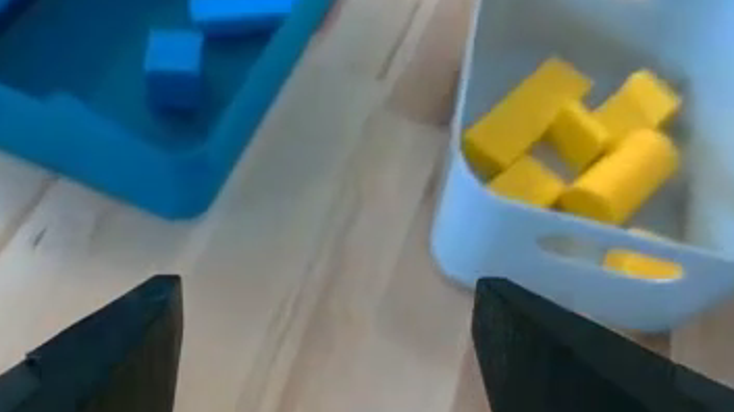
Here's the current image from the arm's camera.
the white bin at 687,32 from gripper fingertips = 36.6 cm
fingertip-to-yellow bar block at 512,125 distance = 28.5 cm
the yellow cube at 527,184 L-R distance from jaws = right 11.5 cm
gripper advance to level with the yellow cube at 527,184 = 22.8 cm
